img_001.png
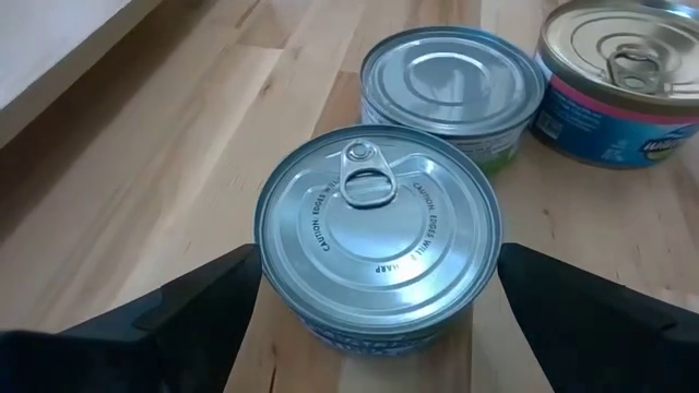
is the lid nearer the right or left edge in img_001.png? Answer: Right
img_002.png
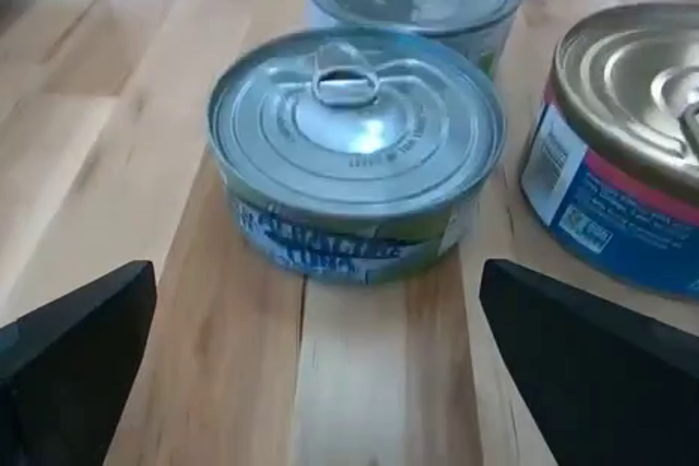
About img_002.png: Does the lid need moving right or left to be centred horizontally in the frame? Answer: Left
